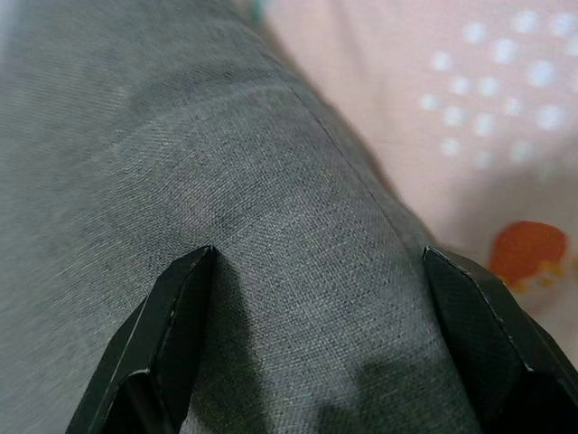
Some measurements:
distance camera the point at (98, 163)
12.2 centimetres.
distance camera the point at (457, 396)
8.1 centimetres.
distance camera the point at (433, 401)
8.0 centimetres.
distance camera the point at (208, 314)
10.1 centimetres.
